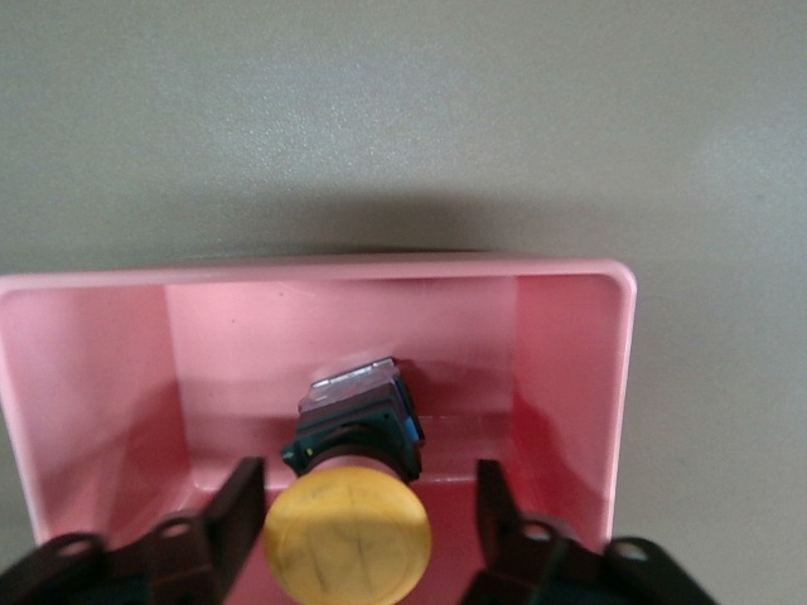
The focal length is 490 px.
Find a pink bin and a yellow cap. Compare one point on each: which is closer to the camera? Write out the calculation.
Pink bin: at (144, 378), depth ≈ 15.7 cm
Yellow cap: at (346, 532), depth ≈ 10.7 cm
Comparison: 10.7 < 15.7
Closer to the camera: yellow cap
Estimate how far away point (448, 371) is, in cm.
18.5
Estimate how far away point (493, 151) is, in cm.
16.8
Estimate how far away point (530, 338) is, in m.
0.17
